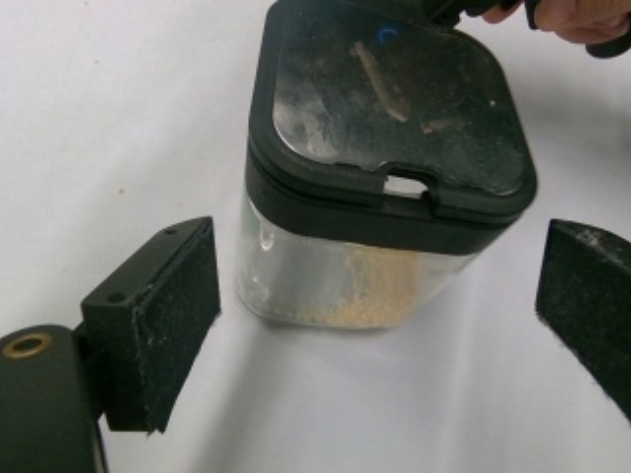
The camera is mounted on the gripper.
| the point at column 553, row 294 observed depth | 0.09 m |
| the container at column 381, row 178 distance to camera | 0.10 m |
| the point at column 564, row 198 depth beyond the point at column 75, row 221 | 0.06 m |
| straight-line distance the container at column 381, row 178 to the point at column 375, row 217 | 0.01 m |
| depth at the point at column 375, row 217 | 0.10 m |
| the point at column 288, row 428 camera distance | 0.15 m |
